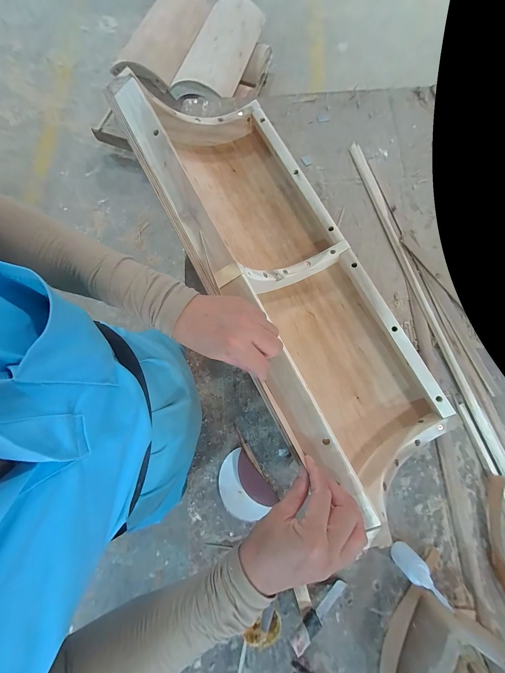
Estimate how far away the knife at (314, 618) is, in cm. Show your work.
Edges: (340, 579), (293, 652)
True size across the line of sight: about 13.2 cm
Apparent size = sqrt((340 - 293)^2 + (652 - 579)^2) = 87 px
Focal length: about 240 px
Distance = focal length * true size / apparent size = 240 * 13.2 / 87 = 36.4 cm
